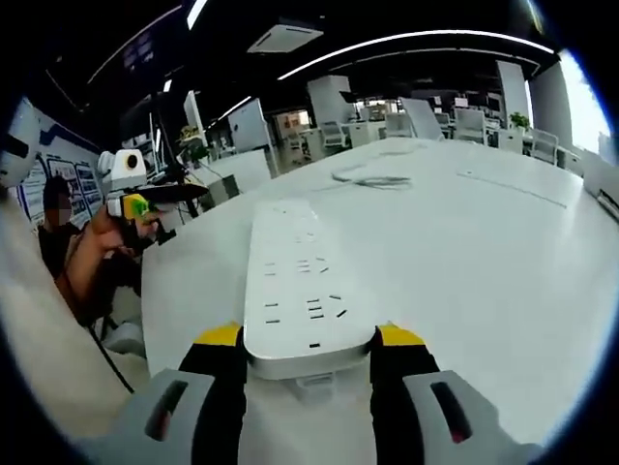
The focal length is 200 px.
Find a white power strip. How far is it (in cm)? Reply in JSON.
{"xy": [297, 281], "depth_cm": 12.6}
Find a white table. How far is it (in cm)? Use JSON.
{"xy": [464, 262], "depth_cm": 15.2}
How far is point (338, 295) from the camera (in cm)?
11.3
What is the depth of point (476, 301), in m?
0.114
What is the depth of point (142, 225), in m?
0.258
